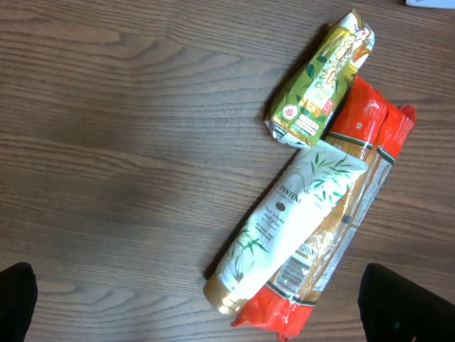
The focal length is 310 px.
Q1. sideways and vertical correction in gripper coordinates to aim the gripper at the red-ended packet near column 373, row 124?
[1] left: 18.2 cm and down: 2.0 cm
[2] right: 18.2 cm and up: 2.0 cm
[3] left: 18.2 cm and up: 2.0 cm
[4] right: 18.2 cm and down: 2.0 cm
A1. 4

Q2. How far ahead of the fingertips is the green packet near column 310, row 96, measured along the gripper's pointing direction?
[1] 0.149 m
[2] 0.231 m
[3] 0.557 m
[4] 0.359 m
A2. 2

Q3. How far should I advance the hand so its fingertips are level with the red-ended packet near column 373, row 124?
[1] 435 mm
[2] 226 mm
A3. 2

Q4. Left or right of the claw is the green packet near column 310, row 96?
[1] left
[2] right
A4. 2

